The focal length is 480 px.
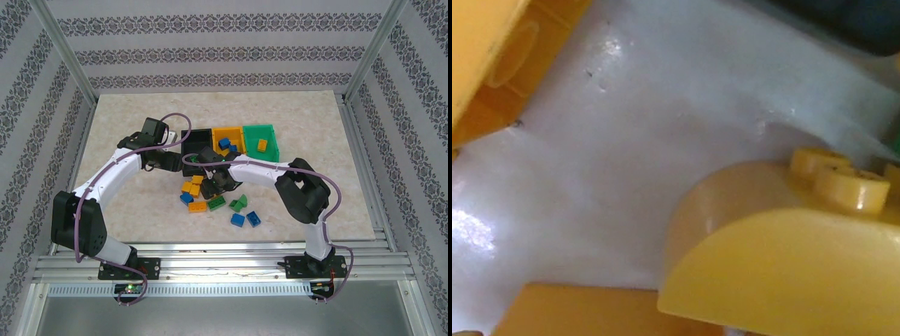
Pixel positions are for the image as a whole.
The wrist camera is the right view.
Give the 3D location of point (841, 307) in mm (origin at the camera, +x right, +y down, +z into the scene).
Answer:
(22, 19, 67)

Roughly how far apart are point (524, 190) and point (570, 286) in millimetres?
24

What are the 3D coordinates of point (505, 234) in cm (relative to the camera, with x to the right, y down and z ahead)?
(-3.7, 1.4, 9.9)

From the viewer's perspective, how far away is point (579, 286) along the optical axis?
0.333ft

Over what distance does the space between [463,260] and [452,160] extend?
2.4cm

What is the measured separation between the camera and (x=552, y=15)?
78mm

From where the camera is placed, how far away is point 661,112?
0.09m

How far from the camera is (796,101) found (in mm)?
93

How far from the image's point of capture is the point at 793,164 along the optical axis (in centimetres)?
8.6

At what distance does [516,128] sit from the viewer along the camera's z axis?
0.09 m

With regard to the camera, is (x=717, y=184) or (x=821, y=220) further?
(x=717, y=184)

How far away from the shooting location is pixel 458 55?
2.37 inches

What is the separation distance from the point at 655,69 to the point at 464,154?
0.143ft

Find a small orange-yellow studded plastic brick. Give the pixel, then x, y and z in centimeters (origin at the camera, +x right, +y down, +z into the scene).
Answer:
[587, 328], at (-1.6, 3.0, 8.6)

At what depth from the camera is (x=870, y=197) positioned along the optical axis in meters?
0.07

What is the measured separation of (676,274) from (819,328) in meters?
0.02
